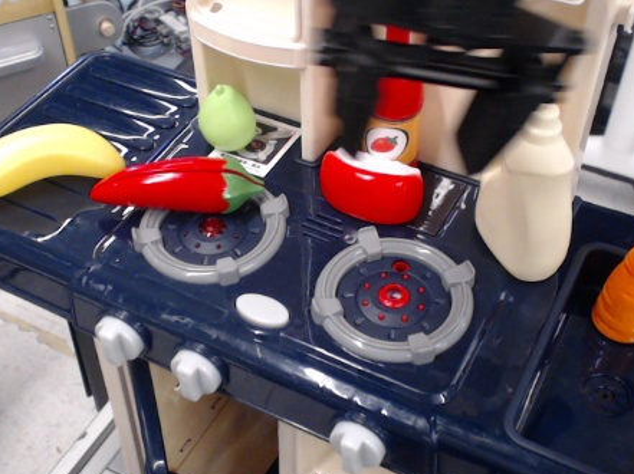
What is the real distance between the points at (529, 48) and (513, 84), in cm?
1.6
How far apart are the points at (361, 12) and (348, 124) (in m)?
0.047
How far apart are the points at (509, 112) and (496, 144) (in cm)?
1.7
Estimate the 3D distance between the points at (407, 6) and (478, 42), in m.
0.029
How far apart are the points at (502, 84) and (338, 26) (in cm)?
7.0
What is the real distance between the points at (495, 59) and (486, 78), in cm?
1.0
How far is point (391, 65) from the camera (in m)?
0.331
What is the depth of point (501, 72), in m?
0.338
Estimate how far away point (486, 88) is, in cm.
34.3
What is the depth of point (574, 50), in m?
0.330
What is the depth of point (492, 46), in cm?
32.0
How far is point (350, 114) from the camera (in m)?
0.336
